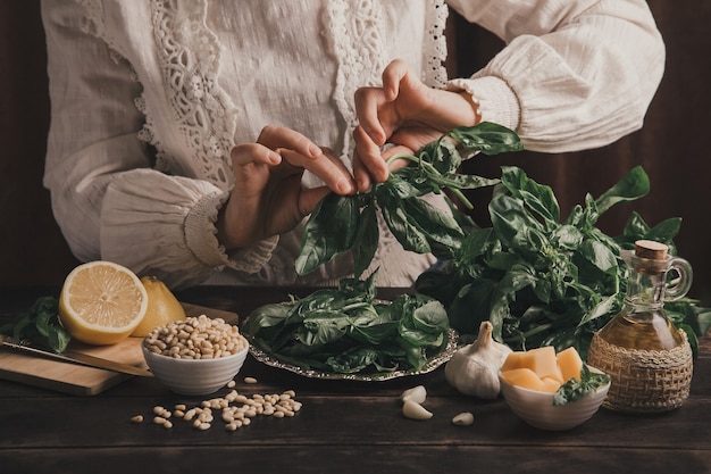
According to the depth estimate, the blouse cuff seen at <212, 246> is 4.6 ft from the camera.
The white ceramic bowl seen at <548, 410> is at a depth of 3.5 ft.
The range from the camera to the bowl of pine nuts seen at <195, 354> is 3.8 ft.
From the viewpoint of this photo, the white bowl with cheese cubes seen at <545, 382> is 3.6 ft away.
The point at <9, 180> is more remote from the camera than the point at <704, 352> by 1.8 ft.
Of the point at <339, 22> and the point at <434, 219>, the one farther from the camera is the point at <339, 22>.
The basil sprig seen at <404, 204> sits 4.1 ft from the camera.
